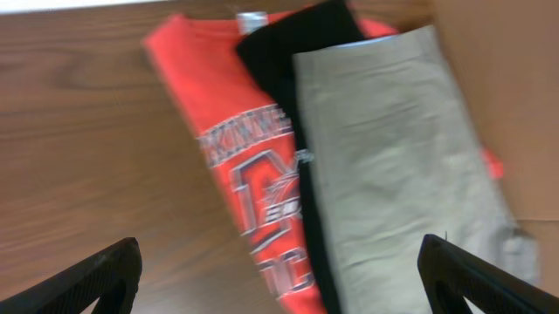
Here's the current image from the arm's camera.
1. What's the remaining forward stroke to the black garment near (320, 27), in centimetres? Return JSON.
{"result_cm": 34.2}
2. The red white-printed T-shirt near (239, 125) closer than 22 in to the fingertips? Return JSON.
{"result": true}
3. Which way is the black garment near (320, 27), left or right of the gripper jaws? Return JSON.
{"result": "right"}
